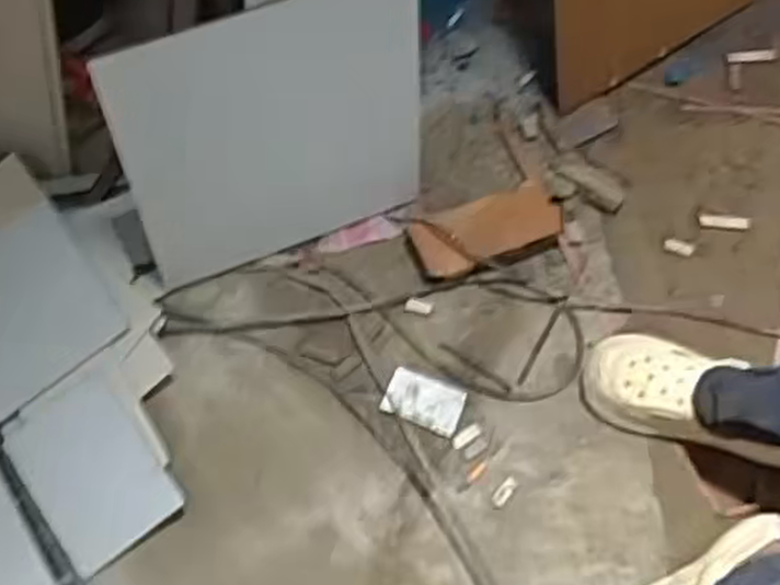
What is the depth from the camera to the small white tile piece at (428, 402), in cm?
107.7
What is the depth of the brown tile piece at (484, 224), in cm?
114.5
